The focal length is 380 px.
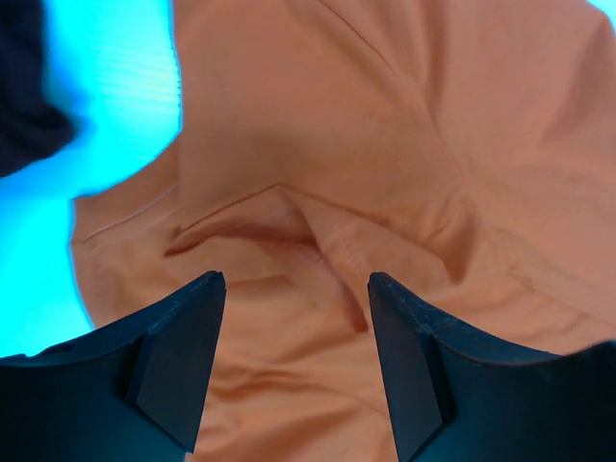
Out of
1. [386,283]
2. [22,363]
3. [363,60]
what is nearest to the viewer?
[22,363]

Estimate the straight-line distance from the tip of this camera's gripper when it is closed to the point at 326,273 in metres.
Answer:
0.051

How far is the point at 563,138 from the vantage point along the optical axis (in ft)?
0.619

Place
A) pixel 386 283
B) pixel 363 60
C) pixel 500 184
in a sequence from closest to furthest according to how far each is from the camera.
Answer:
pixel 386 283 → pixel 363 60 → pixel 500 184

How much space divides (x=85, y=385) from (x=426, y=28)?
0.175 m

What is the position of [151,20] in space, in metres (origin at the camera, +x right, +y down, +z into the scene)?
(-0.067, -0.091, 0.156)

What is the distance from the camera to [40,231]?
0.189 metres

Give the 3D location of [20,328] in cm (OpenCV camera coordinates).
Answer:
(-16.4, 5.2, 21.0)

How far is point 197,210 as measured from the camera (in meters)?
0.189

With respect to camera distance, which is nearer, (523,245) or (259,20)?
(259,20)

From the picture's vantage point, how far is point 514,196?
0.199 meters

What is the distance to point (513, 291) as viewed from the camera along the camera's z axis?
0.224 metres

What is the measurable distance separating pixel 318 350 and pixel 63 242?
0.500ft

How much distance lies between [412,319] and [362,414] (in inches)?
6.45

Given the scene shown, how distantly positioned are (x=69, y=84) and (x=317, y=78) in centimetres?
10.8

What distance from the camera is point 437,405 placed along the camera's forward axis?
0.292 ft

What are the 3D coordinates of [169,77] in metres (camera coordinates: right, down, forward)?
(-0.062, -0.070, 0.165)

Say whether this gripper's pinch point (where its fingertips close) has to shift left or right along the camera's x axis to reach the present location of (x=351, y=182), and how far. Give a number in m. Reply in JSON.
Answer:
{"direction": "right", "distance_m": 0.026}

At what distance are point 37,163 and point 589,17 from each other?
0.849 feet

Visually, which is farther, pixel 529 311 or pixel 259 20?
pixel 529 311

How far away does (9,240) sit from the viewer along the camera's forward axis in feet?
0.620

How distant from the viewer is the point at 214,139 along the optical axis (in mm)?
172

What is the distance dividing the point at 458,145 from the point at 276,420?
0.197m

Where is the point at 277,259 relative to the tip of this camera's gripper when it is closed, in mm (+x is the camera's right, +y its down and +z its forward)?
(-12, -4, 52)

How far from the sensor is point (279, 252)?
0.200 metres

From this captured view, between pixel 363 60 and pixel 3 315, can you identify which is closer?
pixel 363 60

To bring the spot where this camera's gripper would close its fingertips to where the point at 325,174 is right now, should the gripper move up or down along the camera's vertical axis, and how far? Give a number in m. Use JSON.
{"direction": "up", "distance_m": 0.047}
